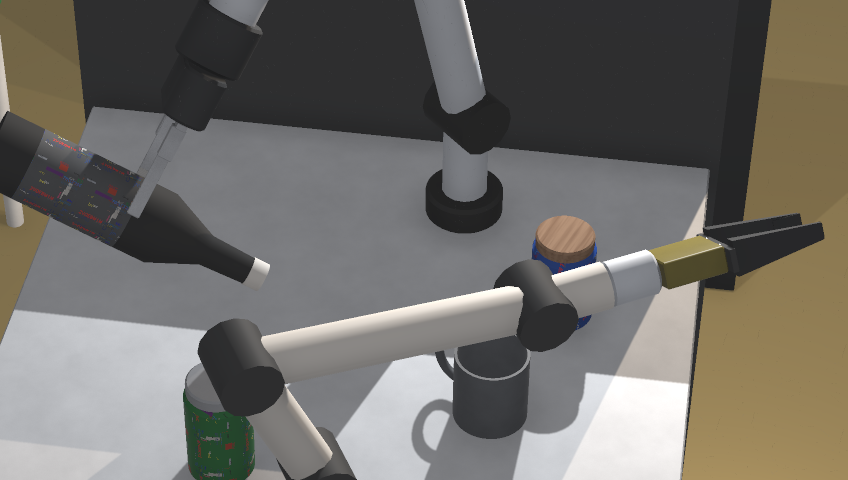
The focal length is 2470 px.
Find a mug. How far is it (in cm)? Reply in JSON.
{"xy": [489, 386], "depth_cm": 247.5}
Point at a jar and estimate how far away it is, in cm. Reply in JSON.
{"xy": [215, 433], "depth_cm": 241.2}
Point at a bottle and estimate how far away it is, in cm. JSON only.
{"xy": [106, 202], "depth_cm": 241.4}
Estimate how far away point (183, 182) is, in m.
2.82
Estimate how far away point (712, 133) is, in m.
2.81
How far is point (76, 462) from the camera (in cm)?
249.5
